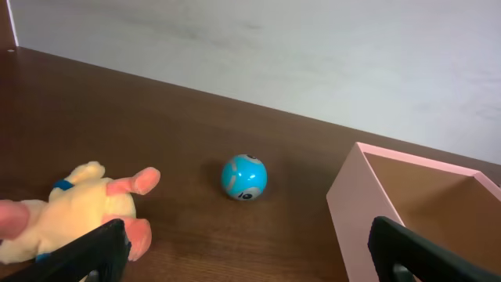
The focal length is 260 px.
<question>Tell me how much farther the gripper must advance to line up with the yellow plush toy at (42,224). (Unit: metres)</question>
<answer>0.09</answer>
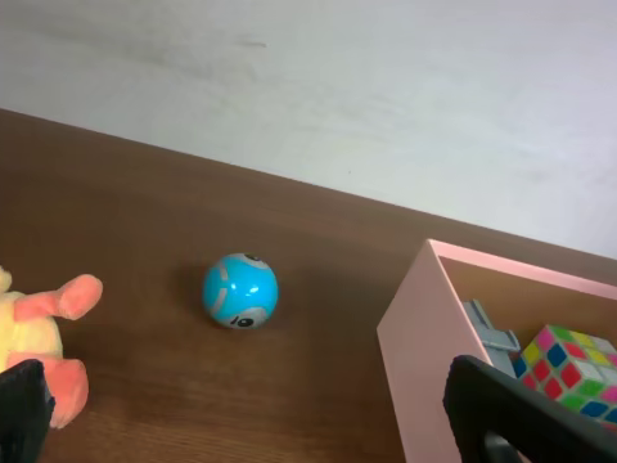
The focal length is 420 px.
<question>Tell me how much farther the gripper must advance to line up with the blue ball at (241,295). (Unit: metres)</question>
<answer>0.19</answer>
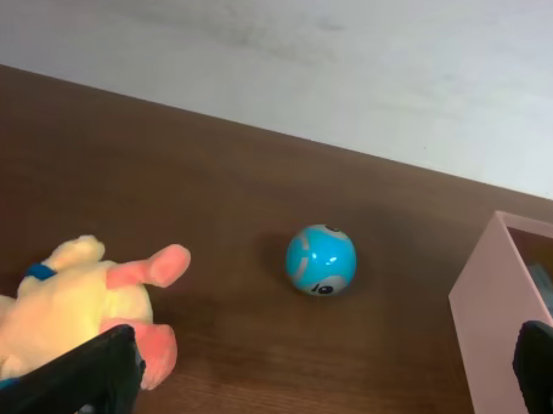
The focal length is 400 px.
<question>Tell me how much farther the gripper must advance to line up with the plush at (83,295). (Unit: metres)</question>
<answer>0.10</answer>
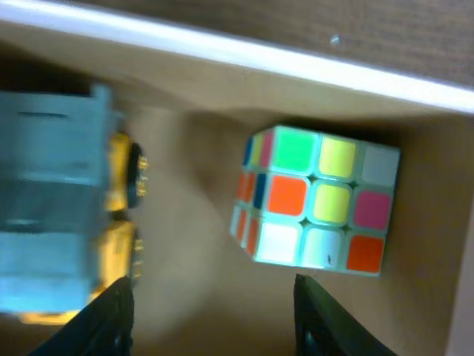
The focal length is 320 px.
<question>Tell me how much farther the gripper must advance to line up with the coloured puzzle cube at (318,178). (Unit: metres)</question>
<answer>0.05</answer>
